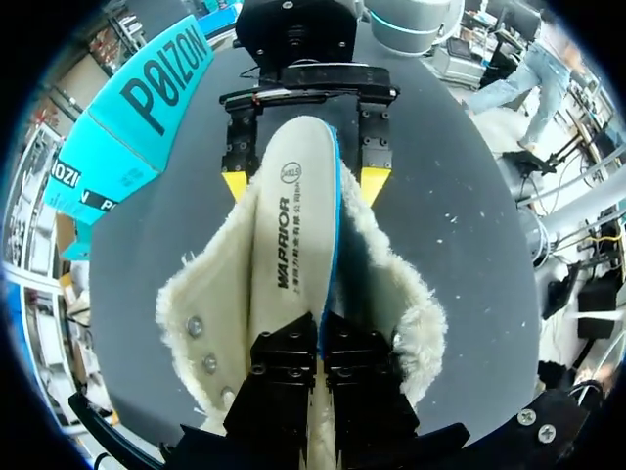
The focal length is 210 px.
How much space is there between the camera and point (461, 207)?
0.519 ft

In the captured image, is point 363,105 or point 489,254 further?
point 489,254

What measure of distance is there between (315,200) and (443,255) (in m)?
0.12

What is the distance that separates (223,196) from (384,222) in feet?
0.48

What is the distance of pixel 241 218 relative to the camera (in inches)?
4.00

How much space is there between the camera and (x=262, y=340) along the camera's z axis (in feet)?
0.27

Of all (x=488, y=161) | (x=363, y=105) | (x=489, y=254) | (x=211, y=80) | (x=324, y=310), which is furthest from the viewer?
(x=211, y=80)

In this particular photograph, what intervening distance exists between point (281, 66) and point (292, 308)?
0.544ft

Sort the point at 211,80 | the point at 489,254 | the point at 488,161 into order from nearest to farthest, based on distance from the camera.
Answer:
1. the point at 489,254
2. the point at 488,161
3. the point at 211,80

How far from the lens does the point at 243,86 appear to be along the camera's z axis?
225 millimetres

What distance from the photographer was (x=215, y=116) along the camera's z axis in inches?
8.38

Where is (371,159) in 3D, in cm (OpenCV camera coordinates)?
(3.4, -5.3, 12.4)

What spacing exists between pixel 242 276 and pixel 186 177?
16.6cm

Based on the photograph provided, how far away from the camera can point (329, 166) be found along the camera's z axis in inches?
3.87

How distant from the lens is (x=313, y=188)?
0.10 meters

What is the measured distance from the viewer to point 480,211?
15.6 centimetres

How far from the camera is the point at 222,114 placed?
0.21m

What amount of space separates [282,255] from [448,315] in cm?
14.0

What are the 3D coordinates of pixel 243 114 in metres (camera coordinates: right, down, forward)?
(-0.056, -0.094, 0.125)

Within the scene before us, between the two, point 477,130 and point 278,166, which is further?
point 477,130

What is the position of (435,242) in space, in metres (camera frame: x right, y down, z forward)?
(0.097, 0.001, 0.153)

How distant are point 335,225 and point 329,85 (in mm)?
98

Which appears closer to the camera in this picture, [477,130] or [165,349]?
[165,349]
